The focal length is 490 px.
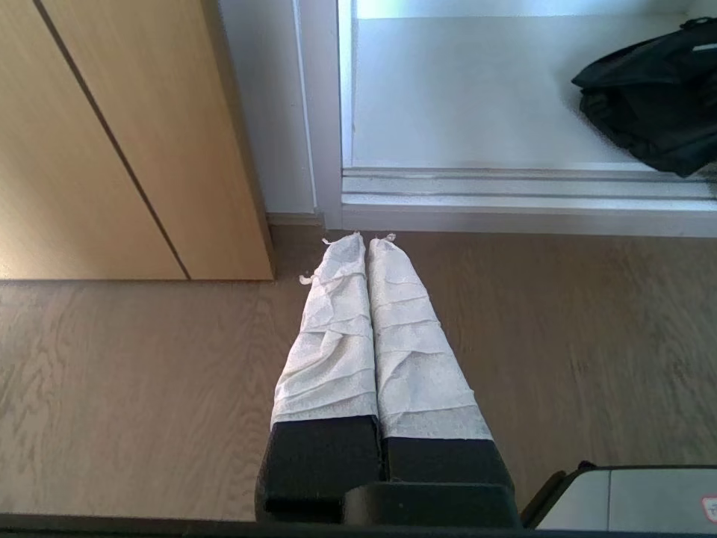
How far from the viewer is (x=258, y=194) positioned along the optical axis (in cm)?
71.5

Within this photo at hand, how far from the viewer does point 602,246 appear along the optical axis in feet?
3.05

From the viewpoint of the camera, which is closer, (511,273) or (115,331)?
(115,331)

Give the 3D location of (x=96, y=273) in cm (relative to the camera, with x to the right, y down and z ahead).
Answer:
(-47.2, 0.9, 83.3)

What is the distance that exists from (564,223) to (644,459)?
0.41 metres

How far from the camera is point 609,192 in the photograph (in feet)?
2.98

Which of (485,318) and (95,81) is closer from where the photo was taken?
(95,81)

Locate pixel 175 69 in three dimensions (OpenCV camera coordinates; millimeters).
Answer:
(-191, -208, 491)

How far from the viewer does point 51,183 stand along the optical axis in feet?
2.06

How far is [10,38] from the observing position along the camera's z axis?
1.480 ft

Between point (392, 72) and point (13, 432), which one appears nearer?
point (13, 432)

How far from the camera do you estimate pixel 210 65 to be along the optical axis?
0.49 metres

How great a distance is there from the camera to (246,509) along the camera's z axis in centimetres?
66.3

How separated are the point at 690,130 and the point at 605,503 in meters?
0.64

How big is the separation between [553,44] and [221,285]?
0.90 metres

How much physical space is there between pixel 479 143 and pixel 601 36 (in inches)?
17.68

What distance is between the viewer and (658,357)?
81.6 centimetres

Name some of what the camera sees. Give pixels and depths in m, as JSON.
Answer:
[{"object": "bag", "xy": [679, 90], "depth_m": 0.867}]
